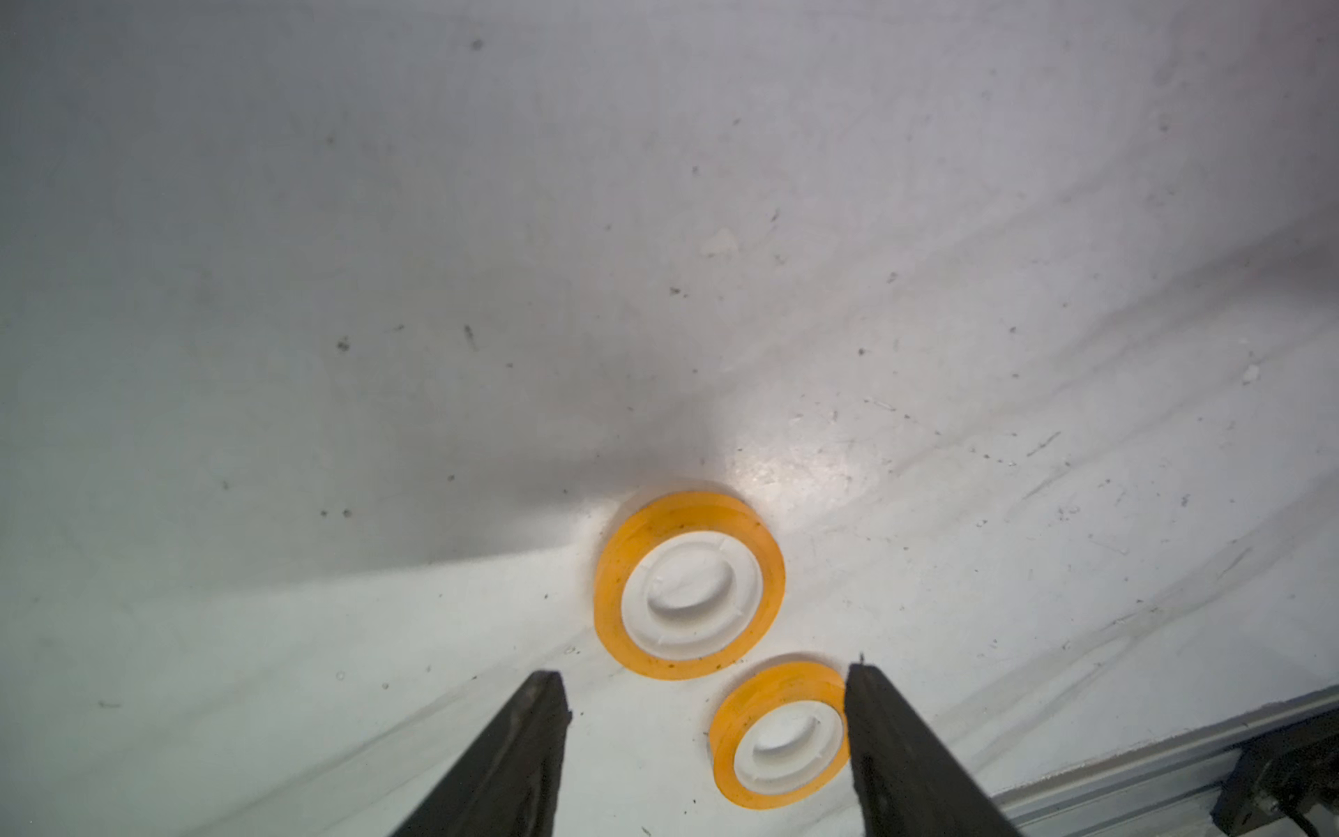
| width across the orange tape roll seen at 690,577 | 5.6cm. |
